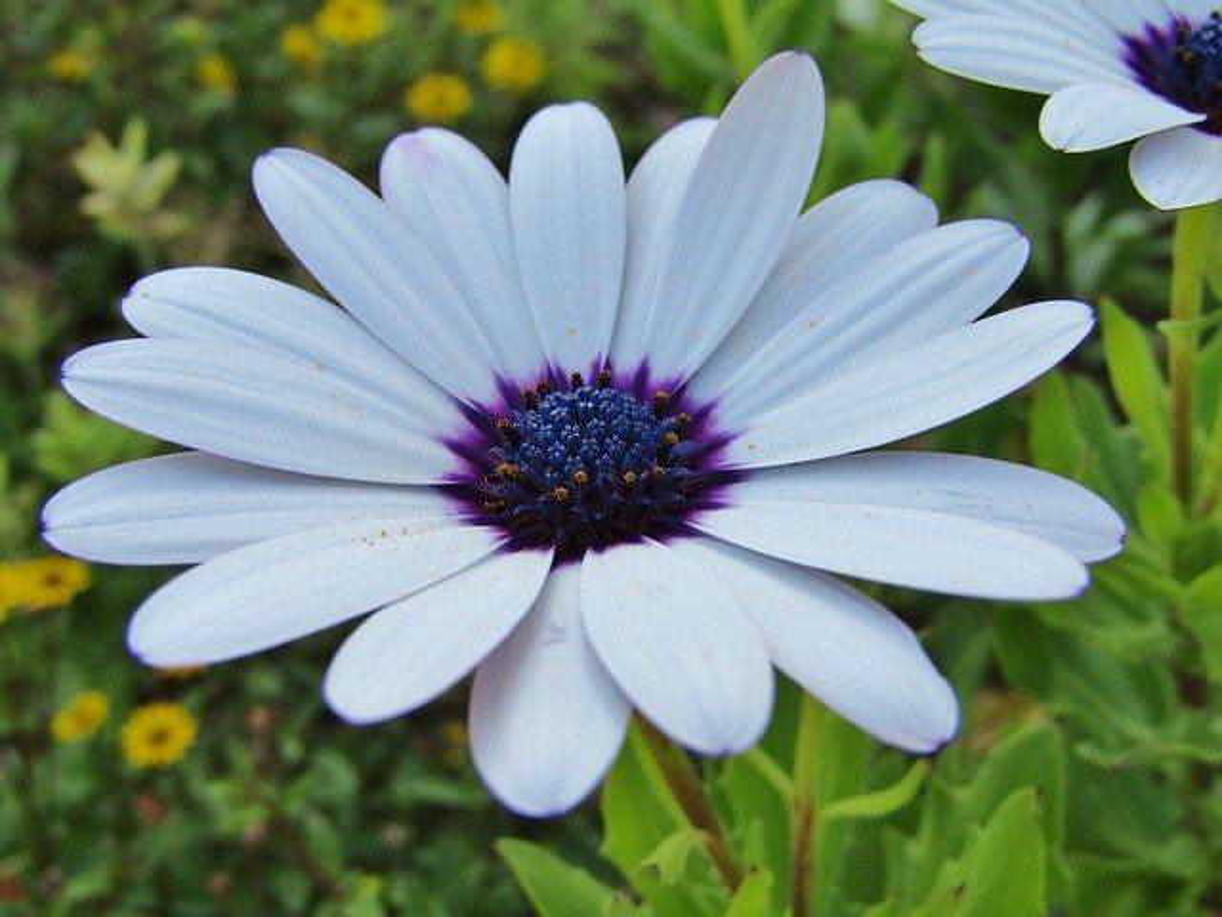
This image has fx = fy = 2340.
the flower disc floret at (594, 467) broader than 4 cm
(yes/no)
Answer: no
